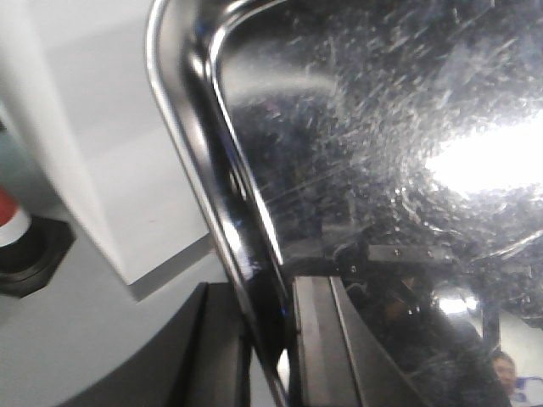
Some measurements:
depth reading for the shiny silver tray at (382, 144) - 14.1 cm
pixel (400, 41) depth value - 14.9 cm
camera range to pixel (270, 50) - 14.2 cm
real distance pixel (181, 30) to pixel (517, 249) - 13.1 cm
farther of pixel (486, 374) and pixel (363, 366) - Pixel (486, 374)
pixel (81, 276) depth beyond pixel (517, 249) - 89.5 cm
